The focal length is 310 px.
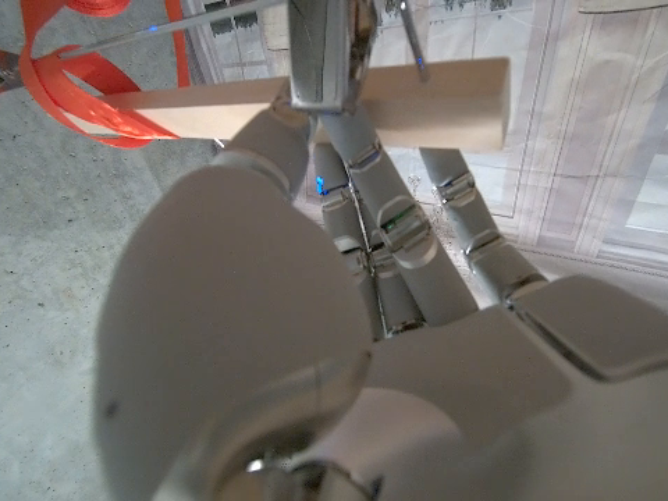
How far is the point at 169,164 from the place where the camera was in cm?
94.6

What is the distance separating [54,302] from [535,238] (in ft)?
3.55

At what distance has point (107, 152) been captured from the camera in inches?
31.92

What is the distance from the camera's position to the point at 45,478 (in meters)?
0.84

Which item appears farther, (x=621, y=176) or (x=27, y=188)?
(x=27, y=188)

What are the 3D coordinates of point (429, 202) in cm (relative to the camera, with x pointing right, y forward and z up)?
(20.9, 66.6, 9.6)

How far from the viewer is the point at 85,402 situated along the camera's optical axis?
88.0 cm

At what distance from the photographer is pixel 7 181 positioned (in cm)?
67.4

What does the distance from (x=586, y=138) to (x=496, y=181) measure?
0.466 ft

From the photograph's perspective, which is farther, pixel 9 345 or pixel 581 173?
pixel 9 345

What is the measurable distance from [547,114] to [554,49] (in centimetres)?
8.2

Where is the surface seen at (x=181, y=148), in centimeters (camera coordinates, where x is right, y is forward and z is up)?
(-45.5, 96.6, 28.1)

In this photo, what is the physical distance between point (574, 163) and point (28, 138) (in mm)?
1046

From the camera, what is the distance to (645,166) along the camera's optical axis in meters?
0.43

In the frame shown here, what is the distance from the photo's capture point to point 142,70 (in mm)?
847

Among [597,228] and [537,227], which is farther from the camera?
[537,227]

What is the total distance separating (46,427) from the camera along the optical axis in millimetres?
821

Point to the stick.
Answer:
(448,107)
